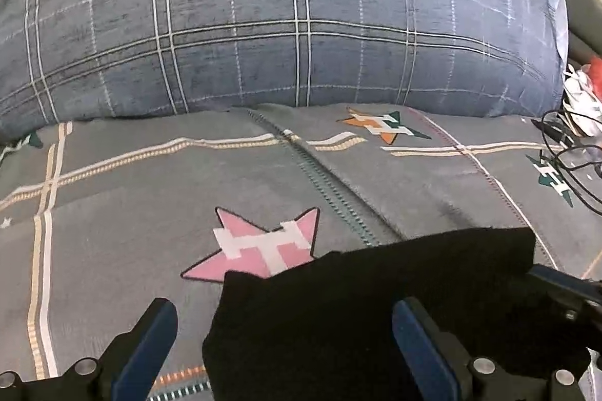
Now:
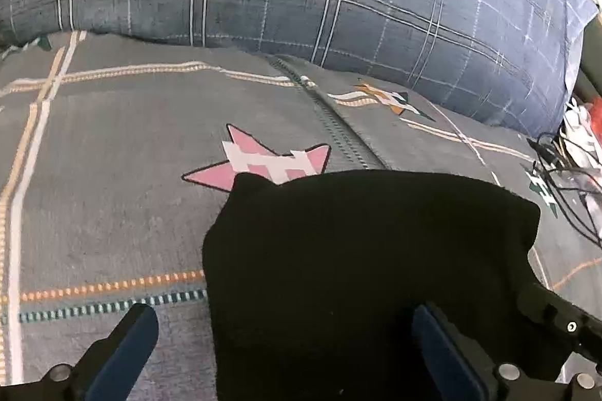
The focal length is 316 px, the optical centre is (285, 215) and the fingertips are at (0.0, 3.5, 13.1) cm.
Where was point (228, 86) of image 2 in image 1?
[213, 162]
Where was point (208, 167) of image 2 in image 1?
[203, 260]
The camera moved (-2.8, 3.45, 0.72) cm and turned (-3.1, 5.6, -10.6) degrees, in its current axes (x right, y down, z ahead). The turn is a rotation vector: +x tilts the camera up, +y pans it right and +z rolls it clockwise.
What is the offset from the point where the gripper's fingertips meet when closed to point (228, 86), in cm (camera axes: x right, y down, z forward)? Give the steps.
In image 1: (213, 162)
Lens distortion: too large to triangulate
Depth ≈ 24.3 cm
Right of the camera ≈ -4.7 cm
Down from the camera ≈ -10.7 cm
From the fingertips = (right, down, depth) − fingertips = (-4.7, -10.7, 24.3) − (0.0, 3.5, 13.1) = (-4.7, -14.2, 11.2) cm
Is that point where the fingertips would close? no
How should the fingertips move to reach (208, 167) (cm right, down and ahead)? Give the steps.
In image 1: (203, 260)
Lens distortion: small
Without the rotation = (203, 260) rotated by (3.1, -5.6, 10.6) degrees = (164, 225)
Disparity in y = 225 − 167 = 58 px
Pixels from centre = 225 − 215 = 10 px
Depth = (focal length × move down − pixels from centre × move ahead) / disparity = (316 × 3.45 − 10 × 0.72) / 58 = (1090.2 − 7.2) / 58 = 1083 / 58 = 18.7 cm
Right of the camera = (x − centre x) × depth / focal length = (208 − 285) × 18.7 / 316 = -4.6 cm
Down from the camera = (y − centre y) × depth / focal length = (167 − 215) × 18.7 / 316 = -2.8 cm
From the fingertips = (right, down, depth) − fingertips = (-4.6, -2.8, 18.7) − (0.0, 3.5, 13.1) = (-4.6, -6.3, 5.6) cm
Is that point where the fingertips would close? no
